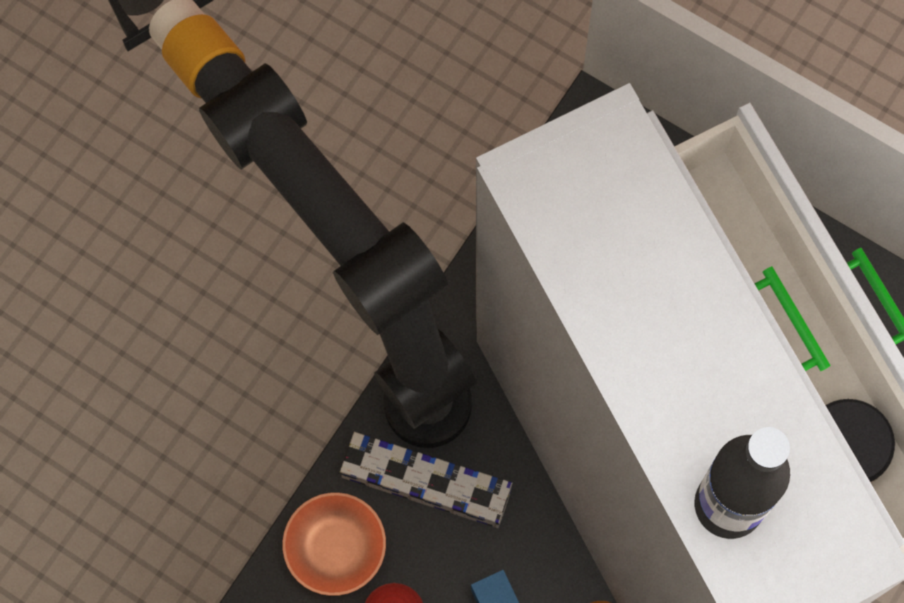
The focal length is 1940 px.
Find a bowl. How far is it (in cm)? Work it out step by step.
Position in the image: (334, 544)
Endpoints: (283, 544), (385, 544)
Apparent size = 385 − 283 = 102 px
True size ≈ 11.6 cm
Distance = focal length × true size / apparent size = 1940 × 11.6 / 102 = 220.6 cm
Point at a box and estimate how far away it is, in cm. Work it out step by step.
Position in the image: (426, 479)
Endpoints: (346, 454), (505, 505)
Apparent size = √((505 − 346)² + (505 − 454)²) = 167 px
True size ≈ 19.2 cm
Distance = focal length × true size / apparent size = 1940 × 19.2 / 167 = 223.0 cm
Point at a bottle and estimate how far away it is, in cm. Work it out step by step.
Position in the image: (744, 483)
Endpoints: (715, 457), (775, 505)
Apparent size = √((775 − 715)² + (505 − 457)²) = 77 px
True size ≈ 5.8 cm
Distance = focal length × true size / apparent size = 1940 × 5.8 / 77 = 146.1 cm
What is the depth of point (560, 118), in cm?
174.0
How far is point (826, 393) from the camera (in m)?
1.900
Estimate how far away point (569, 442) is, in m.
1.976
